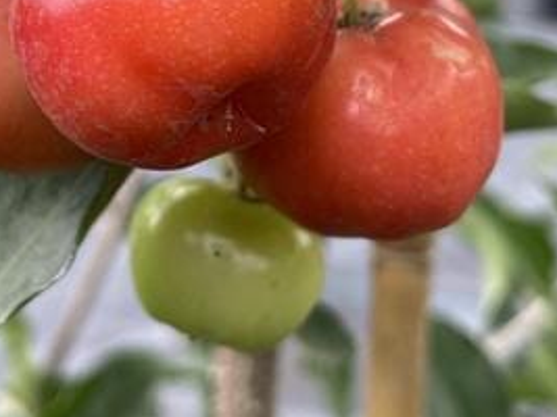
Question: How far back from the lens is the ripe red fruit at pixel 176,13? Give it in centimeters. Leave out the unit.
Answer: 13.5

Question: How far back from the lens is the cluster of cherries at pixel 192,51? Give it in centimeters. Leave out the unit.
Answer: 13.4

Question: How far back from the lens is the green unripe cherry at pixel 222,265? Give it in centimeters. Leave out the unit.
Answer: 16.8

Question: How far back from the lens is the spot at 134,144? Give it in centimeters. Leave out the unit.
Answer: 13.8

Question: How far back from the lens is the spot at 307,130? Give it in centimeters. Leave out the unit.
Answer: 15.0

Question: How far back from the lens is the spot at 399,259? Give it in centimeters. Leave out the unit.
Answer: 21.4

